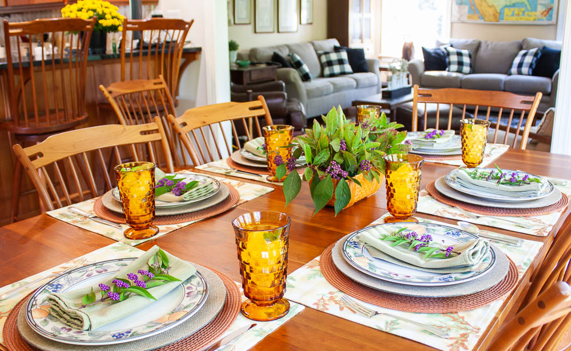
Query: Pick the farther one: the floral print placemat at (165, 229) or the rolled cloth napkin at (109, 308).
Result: floral print placemat
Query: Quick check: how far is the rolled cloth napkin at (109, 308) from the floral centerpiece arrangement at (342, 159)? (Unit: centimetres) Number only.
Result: 61.3
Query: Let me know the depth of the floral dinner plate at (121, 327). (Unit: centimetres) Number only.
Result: 119.5
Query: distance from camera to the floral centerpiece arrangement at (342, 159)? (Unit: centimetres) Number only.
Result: 164.9
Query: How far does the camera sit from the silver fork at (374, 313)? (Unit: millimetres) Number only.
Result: 1256
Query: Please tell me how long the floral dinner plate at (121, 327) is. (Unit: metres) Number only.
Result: 0.264
